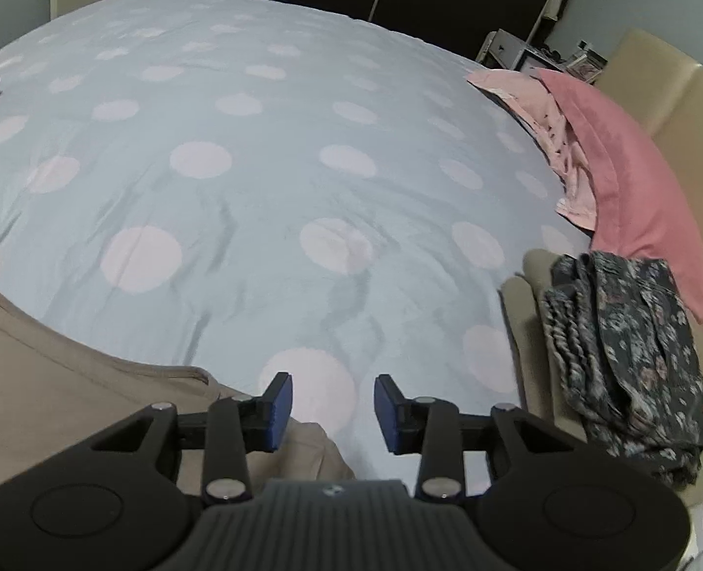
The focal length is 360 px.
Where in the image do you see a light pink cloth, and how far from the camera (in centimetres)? (537, 111), 77 cm
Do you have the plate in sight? no
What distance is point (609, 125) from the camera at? Roughly 59 cm from the viewpoint.
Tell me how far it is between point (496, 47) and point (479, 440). roughly 194 cm
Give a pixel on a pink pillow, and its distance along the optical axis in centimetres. (636, 186), 49 cm
